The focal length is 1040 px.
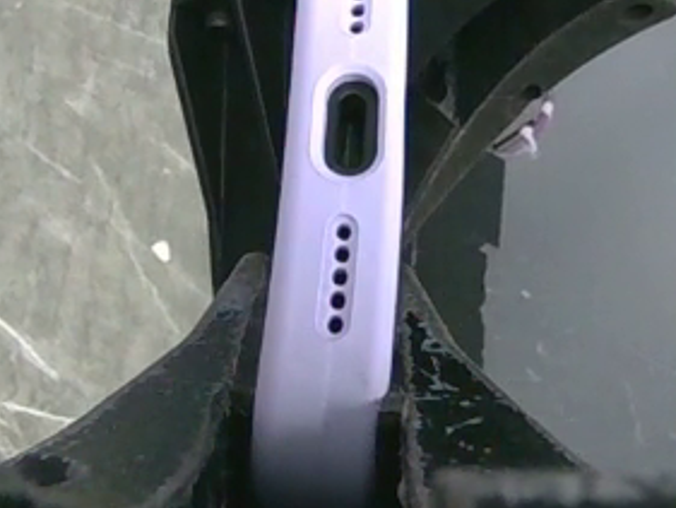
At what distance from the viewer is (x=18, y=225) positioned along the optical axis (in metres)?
0.467

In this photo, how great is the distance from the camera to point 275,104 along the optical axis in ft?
0.787

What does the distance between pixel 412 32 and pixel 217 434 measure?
0.467 feet

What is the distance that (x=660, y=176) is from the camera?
0.745 meters

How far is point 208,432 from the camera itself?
3.39 inches

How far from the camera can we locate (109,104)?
1.694 ft

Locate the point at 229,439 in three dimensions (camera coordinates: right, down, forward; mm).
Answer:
(-9, 15, 85)

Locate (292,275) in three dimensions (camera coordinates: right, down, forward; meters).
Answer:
(-0.004, 0.002, 0.097)

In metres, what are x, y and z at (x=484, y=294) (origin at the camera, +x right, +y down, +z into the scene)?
(0.085, 0.022, 0.599)

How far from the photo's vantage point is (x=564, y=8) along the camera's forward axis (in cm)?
22.3

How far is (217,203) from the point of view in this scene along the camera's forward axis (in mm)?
248

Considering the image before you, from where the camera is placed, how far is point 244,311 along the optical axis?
119mm

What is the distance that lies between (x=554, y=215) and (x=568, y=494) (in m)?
0.643

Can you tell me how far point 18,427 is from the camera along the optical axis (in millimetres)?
435
